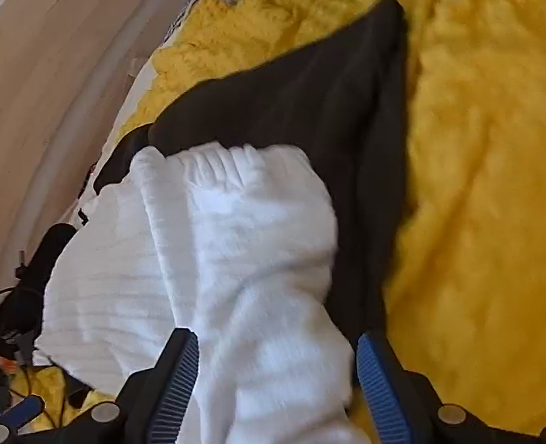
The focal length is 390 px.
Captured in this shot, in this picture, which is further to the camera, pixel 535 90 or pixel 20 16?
pixel 20 16

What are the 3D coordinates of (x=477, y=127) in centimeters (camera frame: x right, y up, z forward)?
(10.0, 4.7, 16.6)

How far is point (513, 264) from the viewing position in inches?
5.41

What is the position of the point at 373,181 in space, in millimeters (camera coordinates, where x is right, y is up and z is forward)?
(49, 20, 184)

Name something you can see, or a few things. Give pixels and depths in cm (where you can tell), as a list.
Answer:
- wooden headboard (38, 56): 68.6 cm
- white garment (251, 301)

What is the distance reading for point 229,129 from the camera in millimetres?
280

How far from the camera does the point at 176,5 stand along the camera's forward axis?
0.914 metres

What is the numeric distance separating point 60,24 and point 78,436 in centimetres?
93.8

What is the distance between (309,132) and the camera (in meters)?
0.214

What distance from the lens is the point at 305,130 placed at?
217mm

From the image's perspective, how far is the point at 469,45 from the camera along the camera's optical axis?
18.5 cm

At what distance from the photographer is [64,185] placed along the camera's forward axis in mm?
756

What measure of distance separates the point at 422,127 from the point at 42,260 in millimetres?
523

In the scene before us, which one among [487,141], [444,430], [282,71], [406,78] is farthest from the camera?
[282,71]

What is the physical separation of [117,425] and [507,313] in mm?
142

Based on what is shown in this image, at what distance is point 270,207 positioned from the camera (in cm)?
17.6

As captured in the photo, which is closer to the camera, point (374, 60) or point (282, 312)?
point (282, 312)

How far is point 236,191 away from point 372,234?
0.069 meters
